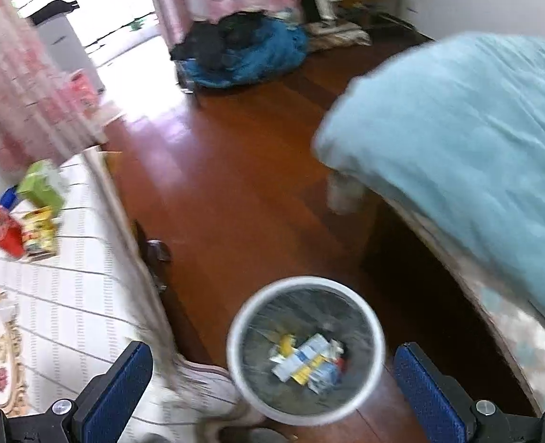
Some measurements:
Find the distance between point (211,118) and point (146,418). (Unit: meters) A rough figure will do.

1.16 m.

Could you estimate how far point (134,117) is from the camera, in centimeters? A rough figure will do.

134 cm.

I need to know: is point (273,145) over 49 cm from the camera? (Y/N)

Y.

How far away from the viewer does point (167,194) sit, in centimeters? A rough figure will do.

100 cm.

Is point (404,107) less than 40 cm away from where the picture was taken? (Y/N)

Y.

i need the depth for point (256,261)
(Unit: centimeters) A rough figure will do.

81 cm.

